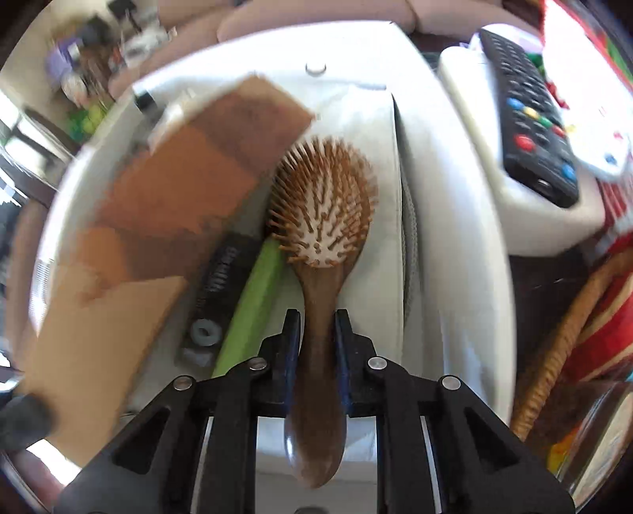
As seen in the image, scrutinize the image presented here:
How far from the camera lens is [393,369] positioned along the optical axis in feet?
0.24

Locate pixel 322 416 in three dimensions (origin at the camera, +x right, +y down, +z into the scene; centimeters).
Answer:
(0.3, 6.6, 8.4)

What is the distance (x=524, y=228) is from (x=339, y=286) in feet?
0.45

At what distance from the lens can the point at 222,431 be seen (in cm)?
4.5

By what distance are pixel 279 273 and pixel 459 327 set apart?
10.3 centimetres

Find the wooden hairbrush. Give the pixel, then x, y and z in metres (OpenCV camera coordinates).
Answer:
(323, 237), at (0.005, -0.009, 0.125)

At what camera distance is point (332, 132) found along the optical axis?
174 millimetres

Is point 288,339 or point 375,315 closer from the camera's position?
point 288,339

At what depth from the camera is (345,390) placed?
0.231ft

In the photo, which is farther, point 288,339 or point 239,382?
point 288,339

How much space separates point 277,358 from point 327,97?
0.702 feet

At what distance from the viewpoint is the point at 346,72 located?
0.20 meters

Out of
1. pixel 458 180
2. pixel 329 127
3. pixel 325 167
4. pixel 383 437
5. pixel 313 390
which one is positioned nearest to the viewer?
pixel 383 437

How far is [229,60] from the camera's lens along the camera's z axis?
189mm

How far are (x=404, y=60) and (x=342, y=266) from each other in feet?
0.63

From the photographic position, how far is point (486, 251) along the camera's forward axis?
0.09m

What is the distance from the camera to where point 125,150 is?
7.71 inches

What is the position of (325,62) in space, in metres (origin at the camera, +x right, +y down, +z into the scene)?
(0.012, -0.203, 0.199)
